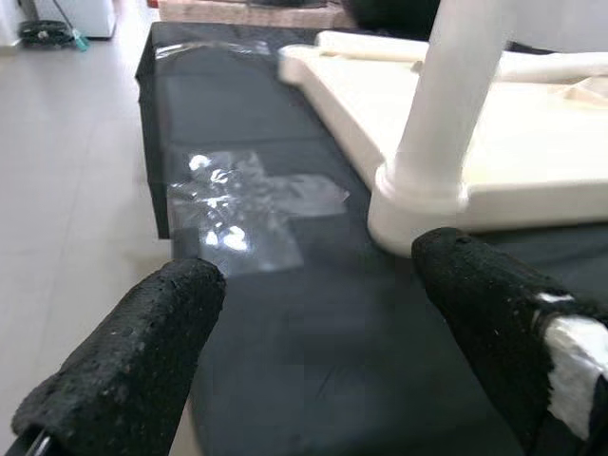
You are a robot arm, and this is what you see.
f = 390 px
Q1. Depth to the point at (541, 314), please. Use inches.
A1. 2.4

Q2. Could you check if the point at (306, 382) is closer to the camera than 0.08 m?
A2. no

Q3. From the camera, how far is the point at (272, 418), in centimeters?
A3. 14.0

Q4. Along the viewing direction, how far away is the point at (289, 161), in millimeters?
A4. 298

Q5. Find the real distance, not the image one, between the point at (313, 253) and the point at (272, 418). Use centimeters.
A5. 9.4

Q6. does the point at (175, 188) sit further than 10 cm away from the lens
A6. yes

